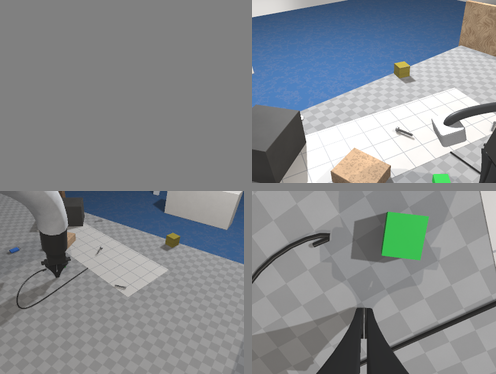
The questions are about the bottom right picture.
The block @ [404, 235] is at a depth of one hundred twenty-one millimetres.
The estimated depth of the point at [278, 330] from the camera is one hundred sixty-eight millimetres.
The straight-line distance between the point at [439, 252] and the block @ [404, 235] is thirty-eight millimetres.
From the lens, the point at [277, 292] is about one hundred fifty-six millimetres away.
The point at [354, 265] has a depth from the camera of one hundred forty-seven millimetres.
